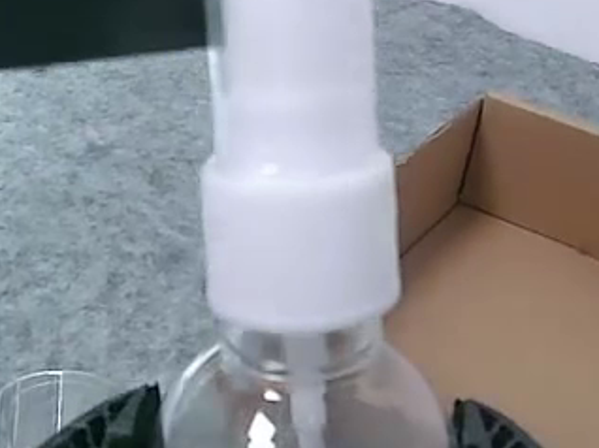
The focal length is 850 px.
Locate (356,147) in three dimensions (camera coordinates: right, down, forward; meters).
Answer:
(0.006, -0.008, 0.092)

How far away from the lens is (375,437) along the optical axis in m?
0.106

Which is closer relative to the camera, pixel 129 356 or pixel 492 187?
pixel 129 356

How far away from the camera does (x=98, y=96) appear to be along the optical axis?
0.416 m

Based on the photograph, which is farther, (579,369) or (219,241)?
(579,369)

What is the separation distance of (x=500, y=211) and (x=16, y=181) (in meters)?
0.202

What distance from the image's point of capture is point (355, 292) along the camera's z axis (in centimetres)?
9.6

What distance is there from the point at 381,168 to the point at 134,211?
26.2 cm

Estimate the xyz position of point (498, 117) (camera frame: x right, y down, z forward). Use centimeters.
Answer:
(7.5, -4.0, 32.6)

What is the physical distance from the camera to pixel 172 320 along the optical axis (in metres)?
0.297

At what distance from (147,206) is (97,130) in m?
0.065

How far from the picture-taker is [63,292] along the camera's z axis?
306mm

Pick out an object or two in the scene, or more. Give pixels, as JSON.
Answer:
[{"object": "upright clear bottle", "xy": [292, 439]}]

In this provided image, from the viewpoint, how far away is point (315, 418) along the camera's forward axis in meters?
0.104

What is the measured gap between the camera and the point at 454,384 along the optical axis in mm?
278

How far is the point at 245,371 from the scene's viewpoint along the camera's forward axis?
0.345ft

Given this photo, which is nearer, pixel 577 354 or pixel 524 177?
pixel 577 354

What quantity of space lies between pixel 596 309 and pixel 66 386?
18.7cm
